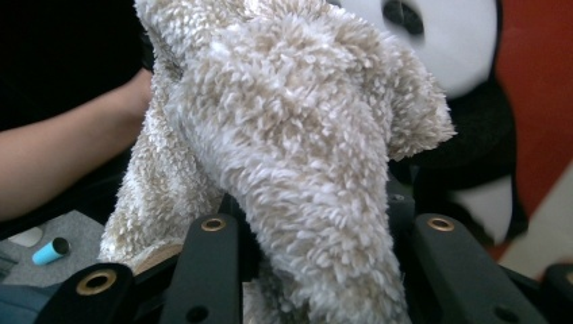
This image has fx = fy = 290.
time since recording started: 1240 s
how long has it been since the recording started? 1240 s
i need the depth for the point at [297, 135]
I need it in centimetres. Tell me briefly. Depth: 7.2 centimetres.
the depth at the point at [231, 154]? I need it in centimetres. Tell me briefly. 7.4 centimetres, roughly.
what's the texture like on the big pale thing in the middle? fluffy, shaggy pile
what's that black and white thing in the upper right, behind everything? it looks like a panda toy, partly out of view.
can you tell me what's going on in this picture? a fuzzy cream-beige item is close to the camera between black gripper parts, with someone's arm on the left and a black and white panda figure behind on the right.
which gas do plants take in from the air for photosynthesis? carbon dioxide
